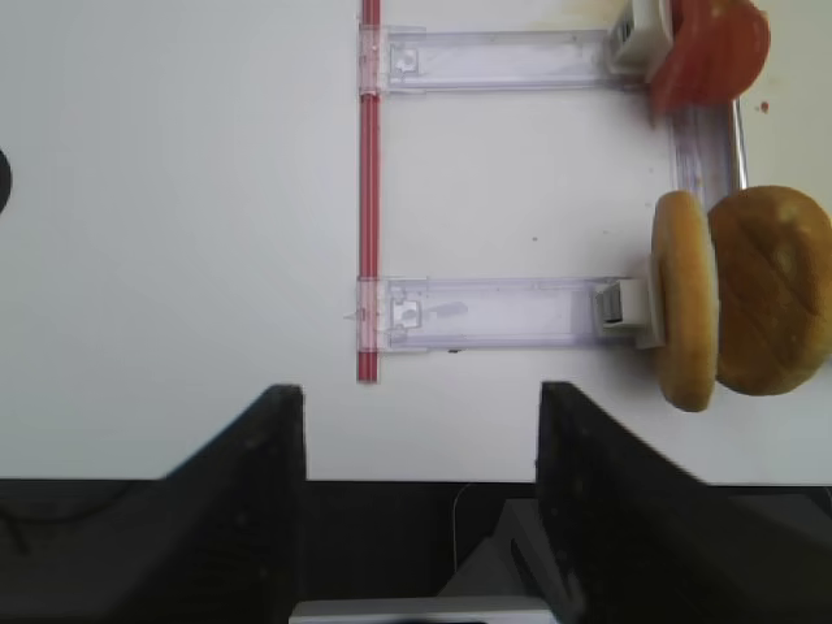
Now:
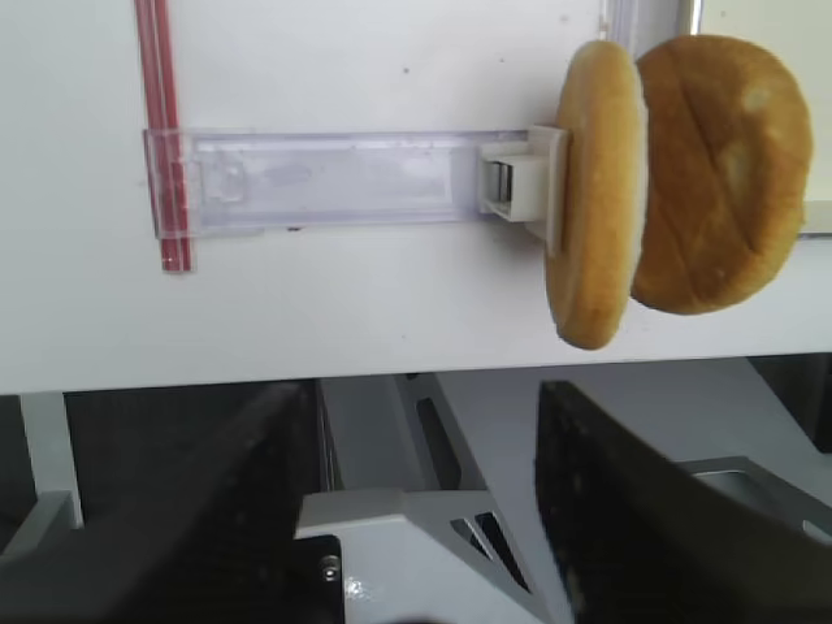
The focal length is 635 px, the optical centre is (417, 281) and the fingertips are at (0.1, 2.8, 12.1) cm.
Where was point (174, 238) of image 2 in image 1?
[368, 352]
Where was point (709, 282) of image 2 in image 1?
[788, 350]
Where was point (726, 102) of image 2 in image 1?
[768, 220]
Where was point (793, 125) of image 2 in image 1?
[817, 223]
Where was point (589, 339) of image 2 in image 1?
[692, 398]
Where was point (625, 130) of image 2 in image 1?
[696, 237]
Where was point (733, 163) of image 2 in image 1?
[783, 257]
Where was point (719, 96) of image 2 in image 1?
[763, 219]
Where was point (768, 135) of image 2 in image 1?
[801, 231]
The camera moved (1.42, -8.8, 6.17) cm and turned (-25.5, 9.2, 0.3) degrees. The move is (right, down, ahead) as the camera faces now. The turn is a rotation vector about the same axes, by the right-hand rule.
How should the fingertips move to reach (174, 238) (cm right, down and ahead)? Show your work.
Same point in image 1: (368, 352)
Lens distortion: small
With the camera's turn undone = (368, 352) rotated by (25.5, -9.2, -0.3) degrees = (256, 59)
Parallax in y = 59 - 238 = -179 px
Pixels from centre = 59 - 281 = -222 px
Depth = (focal length × move down - pixels from centre × move ahead) / parallax = (635 × (-8.8) - (-222) × 6.17) / (-179) = (-5588 - (-1369.74)) / (-179) = -4218.26 / (-179) = 23.6 cm
Right of the camera = (x - centre x) × depth / focal length = (174 - 417) × 23.6 / 635 = -9.0 cm
Down from the camera = (y - centre y) × depth / focal length = (238 - 281) × 23.6 / 635 = -1.6 cm
Offset = (right, down, depth) - fingertips = (-9.0, -1.6, 23.6) - (0.1, 2.8, 12.1) = (-9.1, -4.4, 11.5) cm
Between the fingers? no
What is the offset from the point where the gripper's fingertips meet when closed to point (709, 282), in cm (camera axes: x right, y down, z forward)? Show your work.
Same point in image 1: (788, 350)
Lens distortion: small
With the camera's turn undone = (788, 350) rotated by (25.5, -9.2, -0.3) degrees = (675, 62)
Parallax in y = 62 - 282 = -220 px
Pixels from centre = 62 - 281 = -219 px
Depth = (focal length × move down - pixels from centre × move ahead) / parallax = (635 × (-8.8) - (-219) × 6.17) / (-220) = (-5588 - (-1351.23)) / (-220) = -4236.77 / (-220) = 19.3 cm
Right of the camera = (x - centre x) × depth / focal length = (709 - 417) × 19.3 / 635 = 8.9 cm
Down from the camera = (y - centre y) × depth / focal length = (282 - 281) × 19.3 / 635 = 0.0 cm
Offset = (right, down, depth) - fingertips = (8.9, 0.0, 19.3) - (0.1, 2.8, 12.1) = (8.8, -2.8, 7.2) cm
Between the fingers? no
